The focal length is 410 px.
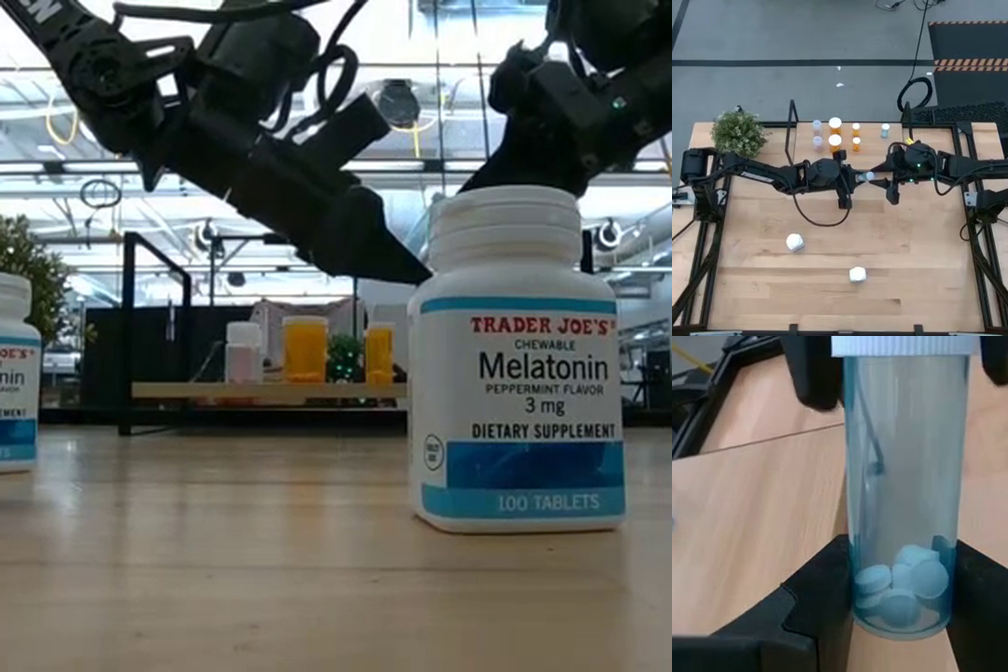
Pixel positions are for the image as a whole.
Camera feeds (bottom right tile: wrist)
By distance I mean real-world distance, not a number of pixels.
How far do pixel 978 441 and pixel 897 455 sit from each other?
0.734 feet

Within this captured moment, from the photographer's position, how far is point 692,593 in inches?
9.53

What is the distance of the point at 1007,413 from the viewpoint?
282 mm

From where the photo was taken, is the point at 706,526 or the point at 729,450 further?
the point at 729,450

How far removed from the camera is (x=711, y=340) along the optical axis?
291.2 cm

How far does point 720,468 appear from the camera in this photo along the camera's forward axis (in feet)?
1.00

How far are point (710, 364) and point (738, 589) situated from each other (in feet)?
8.41

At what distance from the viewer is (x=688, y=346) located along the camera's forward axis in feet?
9.93

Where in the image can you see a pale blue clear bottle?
(901, 473)

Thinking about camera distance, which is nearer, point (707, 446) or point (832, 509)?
point (832, 509)

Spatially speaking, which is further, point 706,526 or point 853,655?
point 706,526

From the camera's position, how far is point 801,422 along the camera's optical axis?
380 mm

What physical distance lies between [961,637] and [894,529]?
0.03 metres

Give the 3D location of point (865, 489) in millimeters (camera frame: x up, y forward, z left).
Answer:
(3, 80, -5)

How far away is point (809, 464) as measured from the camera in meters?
0.27

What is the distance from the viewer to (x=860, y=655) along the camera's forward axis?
0.22 metres

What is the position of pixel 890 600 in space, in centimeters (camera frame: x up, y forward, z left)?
(-1.9, 8.2, -1.0)
